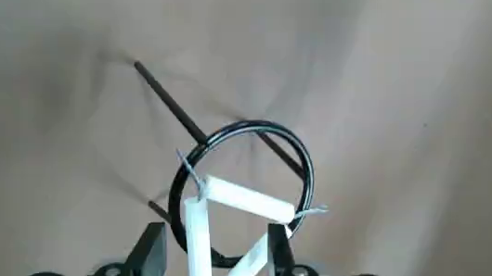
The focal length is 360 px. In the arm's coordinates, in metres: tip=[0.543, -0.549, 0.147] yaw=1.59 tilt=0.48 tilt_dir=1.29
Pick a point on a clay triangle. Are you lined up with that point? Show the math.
Clay triangle: pixel (250, 197)
Where the gripper would land: (212, 234)
Error right in the image ~ 0.019 m
Error up in the image ~ 0.014 m
Image right, in the arm's axes = (cos(yaw), sin(yaw)) = (cos(1.59), sin(1.59)) = (-0.019, 1.000)
Image up, in the arm's axes = (-sin(yaw), cos(yaw)) = (-1.000, -0.019)
Move = error right * image right + error up * image up = 0.019 * (-0.019, 1.000) + 0.014 * (-1.000, -0.019) = (-0.014, 0.019) m
New position = tip + move = (0.543, -0.549) + (-0.014, 0.019) = (0.529, -0.530) m
Distance to move = sqrt((-0.014)**2 + 0.019**2) = 0.024 m
Lined up (within 0.02 m)? 0.024 >= 0.02, so no
